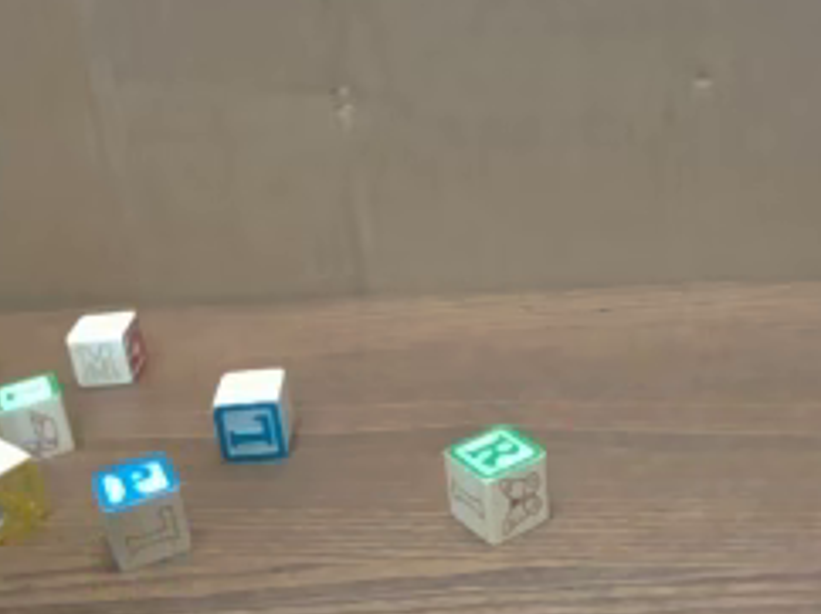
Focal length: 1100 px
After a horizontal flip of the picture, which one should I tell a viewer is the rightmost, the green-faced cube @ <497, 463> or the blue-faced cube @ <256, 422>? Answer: the blue-faced cube
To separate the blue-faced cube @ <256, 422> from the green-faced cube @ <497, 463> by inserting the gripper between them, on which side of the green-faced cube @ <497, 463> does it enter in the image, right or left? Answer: left
